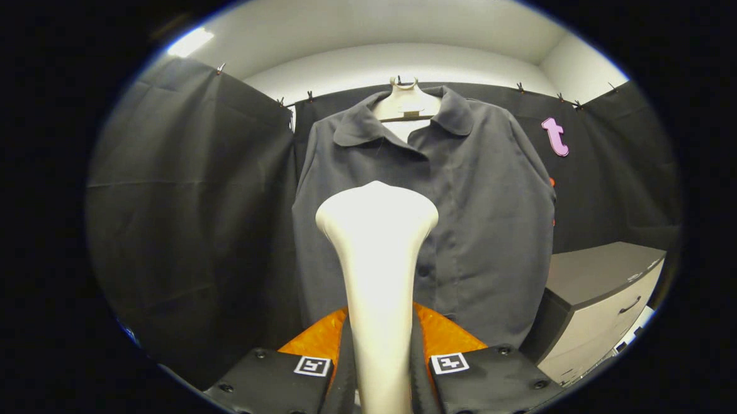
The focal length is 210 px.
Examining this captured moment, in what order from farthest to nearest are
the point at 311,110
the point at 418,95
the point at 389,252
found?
the point at 311,110 > the point at 418,95 > the point at 389,252

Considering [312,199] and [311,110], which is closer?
[312,199]

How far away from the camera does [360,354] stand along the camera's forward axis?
8.5 cm

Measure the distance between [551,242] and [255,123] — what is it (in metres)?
1.205

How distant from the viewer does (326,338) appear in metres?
0.087

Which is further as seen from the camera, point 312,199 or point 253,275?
point 253,275

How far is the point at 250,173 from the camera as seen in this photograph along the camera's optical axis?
773 mm

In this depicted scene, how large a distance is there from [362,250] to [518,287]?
0.276 metres

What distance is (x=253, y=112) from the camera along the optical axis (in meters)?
0.853

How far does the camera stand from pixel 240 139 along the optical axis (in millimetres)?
741

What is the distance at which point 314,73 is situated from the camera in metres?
1.763

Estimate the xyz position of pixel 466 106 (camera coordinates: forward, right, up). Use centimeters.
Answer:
(31.1, 17.8, 22.2)

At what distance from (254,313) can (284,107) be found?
4.465ft

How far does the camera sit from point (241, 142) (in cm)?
74.5

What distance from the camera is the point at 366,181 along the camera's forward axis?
322mm

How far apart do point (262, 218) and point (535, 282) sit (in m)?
0.919

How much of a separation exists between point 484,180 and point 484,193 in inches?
0.99

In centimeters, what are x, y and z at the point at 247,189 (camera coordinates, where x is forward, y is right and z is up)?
(73.5, -49.5, 8.9)

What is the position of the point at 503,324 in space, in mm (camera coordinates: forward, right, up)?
(224, 214, -214)

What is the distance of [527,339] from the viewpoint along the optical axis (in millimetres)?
218

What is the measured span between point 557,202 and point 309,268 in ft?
4.082

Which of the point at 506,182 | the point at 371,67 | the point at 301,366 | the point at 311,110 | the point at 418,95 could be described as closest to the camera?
the point at 301,366

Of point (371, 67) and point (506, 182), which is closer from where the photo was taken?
point (506, 182)
